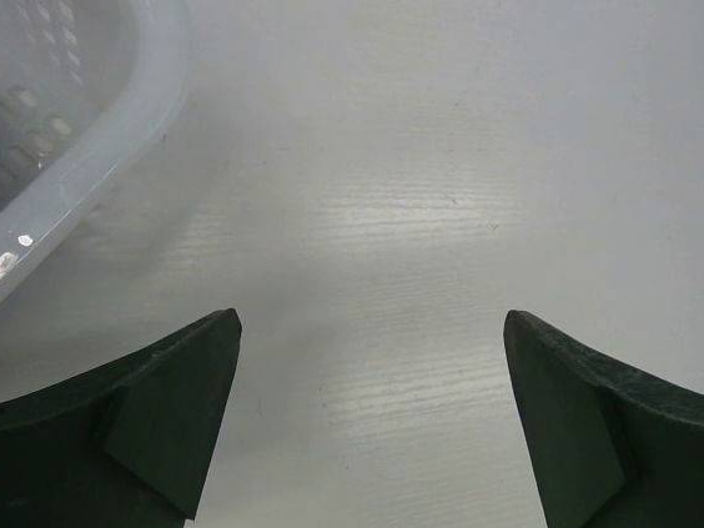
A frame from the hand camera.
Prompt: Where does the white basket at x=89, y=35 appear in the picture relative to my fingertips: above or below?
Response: above

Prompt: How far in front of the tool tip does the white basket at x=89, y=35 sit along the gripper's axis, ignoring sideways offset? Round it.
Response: 7 cm

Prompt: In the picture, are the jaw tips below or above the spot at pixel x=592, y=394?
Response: above

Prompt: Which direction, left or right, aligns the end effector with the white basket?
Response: left

